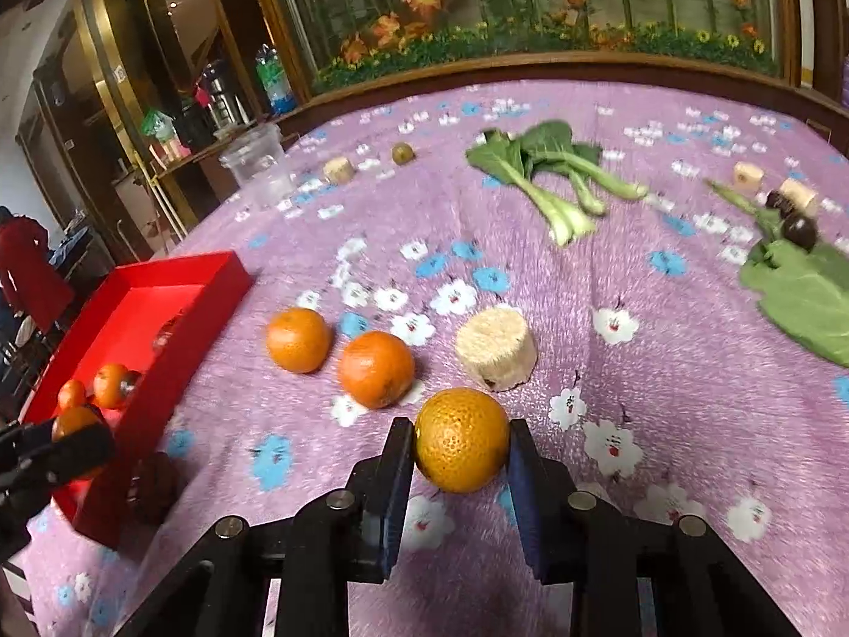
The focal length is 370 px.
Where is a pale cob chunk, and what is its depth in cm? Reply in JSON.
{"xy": [496, 346], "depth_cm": 14.7}
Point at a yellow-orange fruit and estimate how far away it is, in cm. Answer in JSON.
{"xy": [461, 447], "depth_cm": 10.3}
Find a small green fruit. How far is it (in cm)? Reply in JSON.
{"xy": [402, 153], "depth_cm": 35.3}
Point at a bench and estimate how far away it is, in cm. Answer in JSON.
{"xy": [674, 459], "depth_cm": 12.1}
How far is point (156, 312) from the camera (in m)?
0.271
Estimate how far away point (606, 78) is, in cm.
89.4
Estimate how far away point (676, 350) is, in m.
0.152
